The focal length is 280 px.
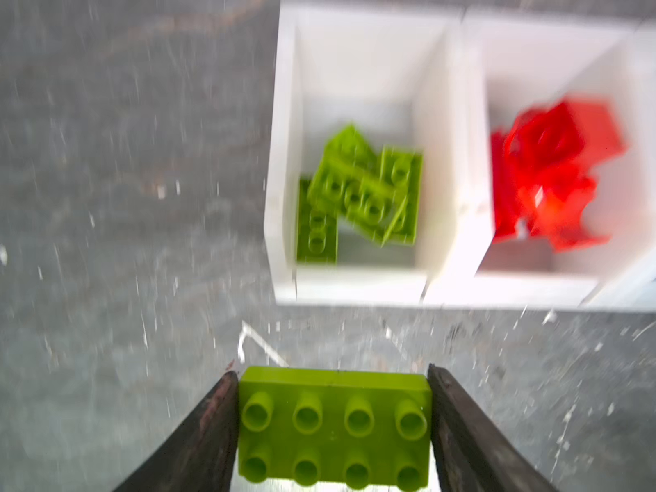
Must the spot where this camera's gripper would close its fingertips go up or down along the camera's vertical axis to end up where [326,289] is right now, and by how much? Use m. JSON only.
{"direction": "up", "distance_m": 0.019}

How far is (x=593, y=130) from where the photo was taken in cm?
14.2

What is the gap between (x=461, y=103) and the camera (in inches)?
6.51

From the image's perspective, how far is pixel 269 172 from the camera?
0.525 feet

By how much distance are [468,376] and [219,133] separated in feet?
0.939

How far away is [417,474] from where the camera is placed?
0.285ft

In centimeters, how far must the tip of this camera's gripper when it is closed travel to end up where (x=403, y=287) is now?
10.8

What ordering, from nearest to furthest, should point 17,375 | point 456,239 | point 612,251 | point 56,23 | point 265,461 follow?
point 265,461 → point 456,239 → point 612,251 → point 17,375 → point 56,23

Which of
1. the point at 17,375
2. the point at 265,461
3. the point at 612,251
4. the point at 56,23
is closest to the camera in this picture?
the point at 265,461

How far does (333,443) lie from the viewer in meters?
0.087

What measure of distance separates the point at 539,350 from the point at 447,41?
0.235 m

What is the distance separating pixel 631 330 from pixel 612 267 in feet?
0.322

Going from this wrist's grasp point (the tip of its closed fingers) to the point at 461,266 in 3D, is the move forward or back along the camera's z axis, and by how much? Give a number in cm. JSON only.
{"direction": "forward", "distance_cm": 7.4}

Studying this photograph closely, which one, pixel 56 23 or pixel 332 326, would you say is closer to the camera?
pixel 332 326

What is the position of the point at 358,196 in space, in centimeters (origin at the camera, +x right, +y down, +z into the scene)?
(2.2, -3.3, 19.0)

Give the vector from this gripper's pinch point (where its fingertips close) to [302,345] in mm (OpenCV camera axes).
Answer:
(-23, 27, 129)

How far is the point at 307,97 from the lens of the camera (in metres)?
0.246

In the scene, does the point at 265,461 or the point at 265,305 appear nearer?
the point at 265,461

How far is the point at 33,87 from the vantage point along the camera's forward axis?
24.9cm

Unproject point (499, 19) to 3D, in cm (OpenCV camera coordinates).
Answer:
(11.4, -14.1, 17.3)

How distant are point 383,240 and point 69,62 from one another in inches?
12.63

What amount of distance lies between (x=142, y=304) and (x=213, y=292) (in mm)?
56

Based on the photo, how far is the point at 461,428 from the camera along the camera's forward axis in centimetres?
7.1

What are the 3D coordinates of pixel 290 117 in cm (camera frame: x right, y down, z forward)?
(-2.3, -7.5, 16.9)

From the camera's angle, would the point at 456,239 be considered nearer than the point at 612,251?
Yes

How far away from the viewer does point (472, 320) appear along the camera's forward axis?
0.228 meters

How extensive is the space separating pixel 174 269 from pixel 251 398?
179mm
